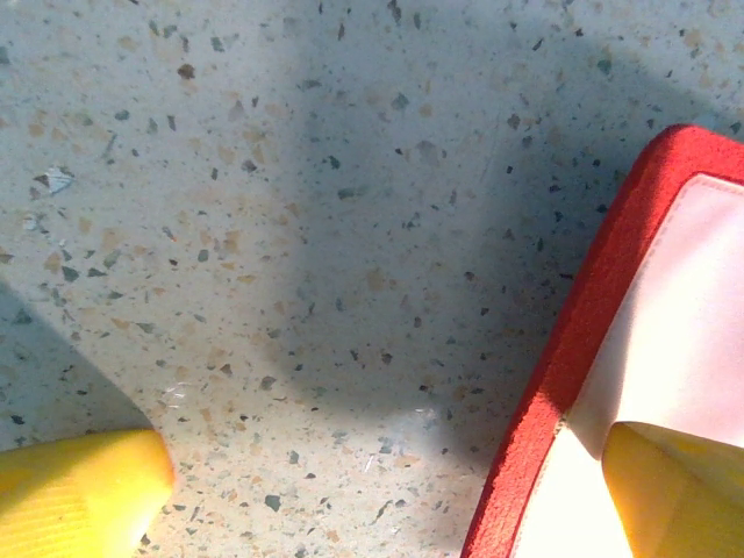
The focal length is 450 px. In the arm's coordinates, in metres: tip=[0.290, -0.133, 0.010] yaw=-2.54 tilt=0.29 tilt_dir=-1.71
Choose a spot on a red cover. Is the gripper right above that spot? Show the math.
Red cover: at (682, 151)
Spot straight below the gripper: (374, 433)
Offset right in the picture ≈ 0.052 m
Offset up in the picture ≈ 0.058 m
Picture right, in the arm's axes = (cos(yaw), sin(yaw)) = (cos(-2.54), sin(-2.54)) = (-0.824, -0.566)
Picture up, in the arm's axes = (-sin(yaw), cos(yaw)) = (0.566, -0.824)
Move = offset right × picture right + offset up × picture up = 0.052 × (-0.824, -0.566) + 0.058 × (0.566, -0.824) = (-0.010, -0.077) m
New position = tip + move = (0.290, -0.133) + (-0.010, -0.077) = (0.280, -0.210) m
Length of the move = √((-0.010)² + (-0.077)²) = 0.078 m
Lined up (within 0.02 m)? 0.078 ≥ 0.02, so no
